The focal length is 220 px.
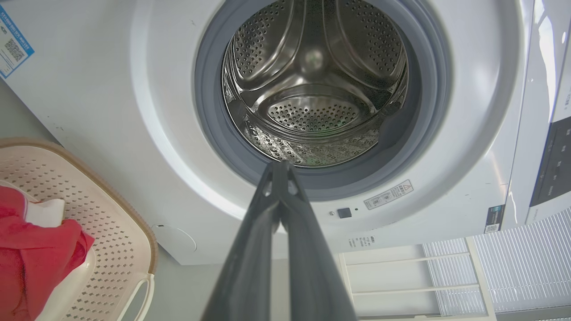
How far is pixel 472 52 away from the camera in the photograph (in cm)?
24.5

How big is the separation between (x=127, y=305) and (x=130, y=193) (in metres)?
0.204

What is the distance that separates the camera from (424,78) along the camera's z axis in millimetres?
268

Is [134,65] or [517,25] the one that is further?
[134,65]

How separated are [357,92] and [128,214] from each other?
0.645 meters

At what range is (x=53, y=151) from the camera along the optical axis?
30.2 cm

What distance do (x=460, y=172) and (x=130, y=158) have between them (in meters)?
0.540

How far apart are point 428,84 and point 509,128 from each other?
121 mm

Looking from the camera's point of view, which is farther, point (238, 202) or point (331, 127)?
point (331, 127)

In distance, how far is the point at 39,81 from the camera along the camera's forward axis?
33.3 centimetres

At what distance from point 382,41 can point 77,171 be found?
0.687 meters

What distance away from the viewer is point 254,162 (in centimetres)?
41.4

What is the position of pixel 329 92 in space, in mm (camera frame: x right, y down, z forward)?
(143, -193, 684)

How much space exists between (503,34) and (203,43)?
13.75 inches

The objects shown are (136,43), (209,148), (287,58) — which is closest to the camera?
(136,43)

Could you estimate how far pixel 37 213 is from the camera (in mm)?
333

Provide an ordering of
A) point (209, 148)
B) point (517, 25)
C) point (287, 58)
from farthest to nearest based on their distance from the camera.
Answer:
point (287, 58)
point (209, 148)
point (517, 25)

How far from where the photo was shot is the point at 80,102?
341mm

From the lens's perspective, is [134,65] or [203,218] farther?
[203,218]

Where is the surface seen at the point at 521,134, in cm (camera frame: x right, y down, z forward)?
(30.9, -2.6, 27.1)

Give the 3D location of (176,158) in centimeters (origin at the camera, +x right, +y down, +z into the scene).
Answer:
(-19.0, 0.6, 38.9)

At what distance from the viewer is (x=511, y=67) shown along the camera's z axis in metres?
0.234

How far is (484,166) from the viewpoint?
301 mm
